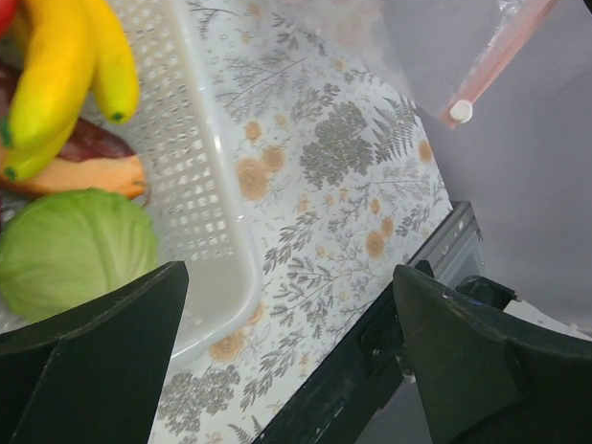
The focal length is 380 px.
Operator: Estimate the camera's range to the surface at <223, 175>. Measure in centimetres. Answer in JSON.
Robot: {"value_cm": 27.3}
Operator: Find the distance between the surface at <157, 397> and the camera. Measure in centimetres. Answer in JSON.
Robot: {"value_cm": 11.8}
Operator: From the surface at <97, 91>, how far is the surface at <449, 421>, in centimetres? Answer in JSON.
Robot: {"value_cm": 26.7}
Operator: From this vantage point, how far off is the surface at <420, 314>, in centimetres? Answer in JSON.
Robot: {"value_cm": 11.6}
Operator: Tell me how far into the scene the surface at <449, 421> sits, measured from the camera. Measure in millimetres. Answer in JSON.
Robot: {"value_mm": 94}
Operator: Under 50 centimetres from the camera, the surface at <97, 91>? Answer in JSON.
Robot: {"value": true}
